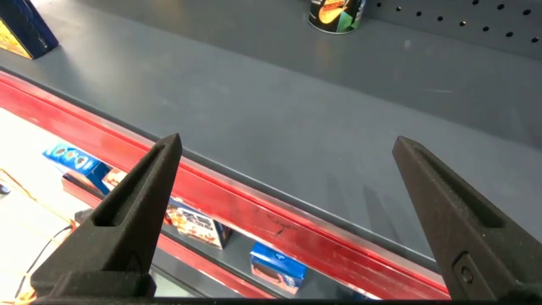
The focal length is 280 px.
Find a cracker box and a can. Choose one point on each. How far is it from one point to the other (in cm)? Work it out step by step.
Cracker box: at (277, 268), depth: about 45.7 cm
Can: at (334, 13), depth: about 31.9 cm
Gap in the image plane: about 35.7 cm
Depth gap = 45.7 - 31.9 = 13.8 cm
Total distance = sqrt(gap in the image plane^2 + depth gap^2) = sqrt(35.7^2 + 13.8^2) = 38.3 cm
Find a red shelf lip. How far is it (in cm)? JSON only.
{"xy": [335, 252], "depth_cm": 19.0}
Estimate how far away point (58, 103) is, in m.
0.25
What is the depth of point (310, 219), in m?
0.19
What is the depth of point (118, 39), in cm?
31.0
